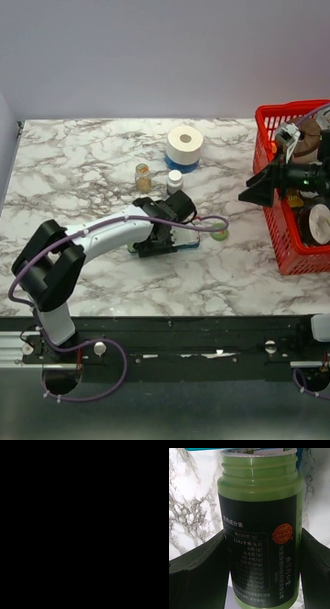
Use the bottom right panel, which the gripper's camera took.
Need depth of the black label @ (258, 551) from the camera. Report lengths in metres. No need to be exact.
The black label @ (258, 551) sits about 0.10 metres away.
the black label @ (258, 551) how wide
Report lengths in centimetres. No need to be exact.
Looks like 4 centimetres.
